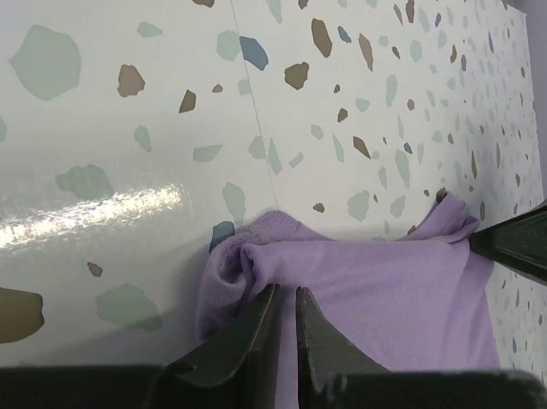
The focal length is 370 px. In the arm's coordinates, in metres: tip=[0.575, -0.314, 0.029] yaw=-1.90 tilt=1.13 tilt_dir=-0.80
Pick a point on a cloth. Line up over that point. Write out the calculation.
Cloth: pixel (407, 297)
Going straight down, the gripper lands at: (266, 291)
Gap right in the picture ≈ 0.106 m
Gap up in the picture ≈ -0.008 m
Picture right, in the arm's axes = (cos(yaw), sin(yaw)) = (cos(-1.90), sin(-1.90)) = (-0.323, -0.946)
Picture up, in the arm's axes = (-sin(yaw), cos(yaw)) = (0.946, -0.323)
Move = gap right · picture right + gap up · picture up = 0.106 · (-0.323, -0.946) + (-0.008) · (0.946, -0.323) = (-0.042, -0.098) m
New position = tip + move = (0.575, -0.314) + (-0.042, -0.098) = (0.533, -0.412) m
Distance to move = √((-0.042)² + (-0.098)²) = 0.107 m
Lined up before moving (within 0.02 m)? 0.107 ≥ 0.02, so no
